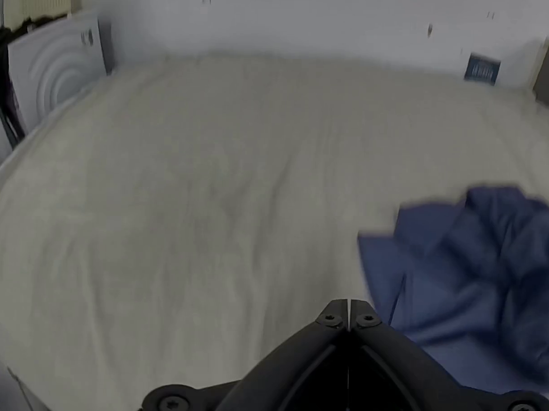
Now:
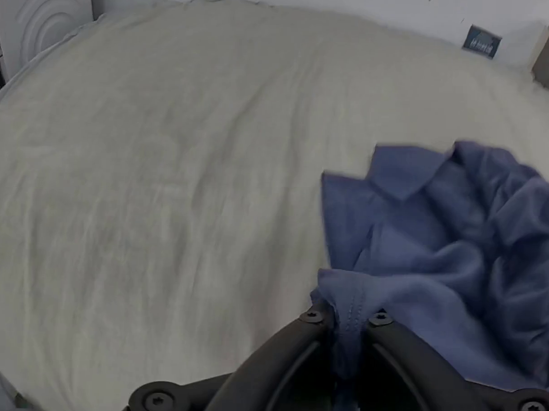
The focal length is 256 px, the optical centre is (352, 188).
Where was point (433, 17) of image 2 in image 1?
[434, 52]
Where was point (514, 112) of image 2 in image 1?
[518, 142]
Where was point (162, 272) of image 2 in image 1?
[235, 329]
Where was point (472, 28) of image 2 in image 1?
[472, 56]
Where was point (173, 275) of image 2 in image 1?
[245, 331]
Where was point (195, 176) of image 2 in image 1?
[249, 244]
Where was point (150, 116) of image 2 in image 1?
[193, 187]
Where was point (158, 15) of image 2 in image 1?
[174, 71]
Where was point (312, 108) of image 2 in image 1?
[339, 171]
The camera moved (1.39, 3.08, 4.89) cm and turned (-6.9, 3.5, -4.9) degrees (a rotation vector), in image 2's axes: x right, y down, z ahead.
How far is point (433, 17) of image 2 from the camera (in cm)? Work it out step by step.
In image 1: (434, 52)
Lens distortion: too large to triangulate
Depth by eye ≈ 90.8 cm
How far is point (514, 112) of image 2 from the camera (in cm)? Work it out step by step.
In image 1: (518, 142)
Lens distortion: too large to triangulate
Depth by eye ≈ 51.0 cm
